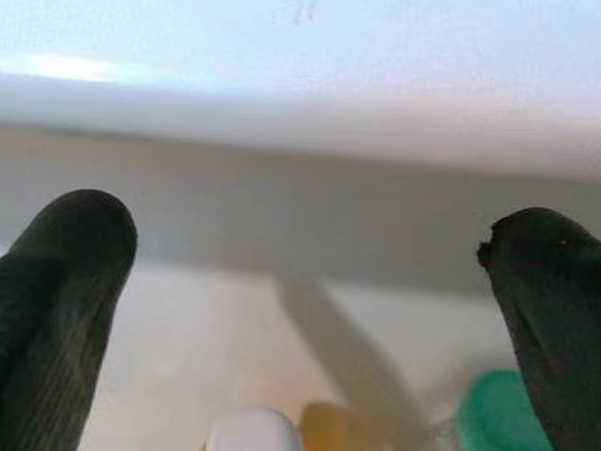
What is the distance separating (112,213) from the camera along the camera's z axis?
9.2 centimetres

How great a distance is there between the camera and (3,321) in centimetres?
6.1

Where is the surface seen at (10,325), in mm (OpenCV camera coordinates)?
(-31, 11, 61)

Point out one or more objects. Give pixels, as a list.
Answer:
- green cap (499, 426)

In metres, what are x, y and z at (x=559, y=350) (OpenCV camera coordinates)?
(0.036, 0.017, 0.081)

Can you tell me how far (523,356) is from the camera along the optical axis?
93 millimetres

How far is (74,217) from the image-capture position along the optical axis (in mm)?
85

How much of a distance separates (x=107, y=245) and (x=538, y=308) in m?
0.065

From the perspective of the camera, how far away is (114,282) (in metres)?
0.090

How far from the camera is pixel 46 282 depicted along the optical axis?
6.8 cm

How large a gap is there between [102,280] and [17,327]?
0.024 metres

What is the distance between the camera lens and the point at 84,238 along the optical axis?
81 millimetres

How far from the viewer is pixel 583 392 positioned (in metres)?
0.076
